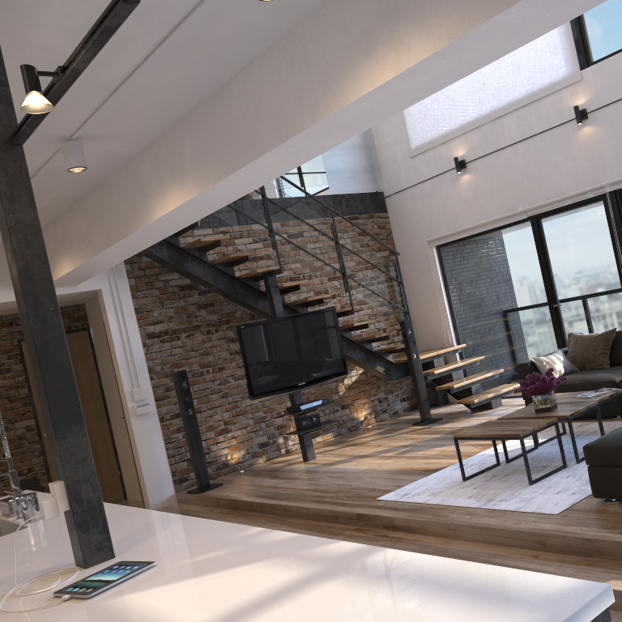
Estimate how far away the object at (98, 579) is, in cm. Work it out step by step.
Edges: (53, 594), (155, 564)
Actual span ≈ 31.9 cm
Span in pixels = sqrt((155 - 53)^2 + (594 - 564)^2) = 106 px
Focal length ≈ 720 px
Distance = focal length * actual span / span in pixels = 720 * 31.9 / 106 = 216.7 cm
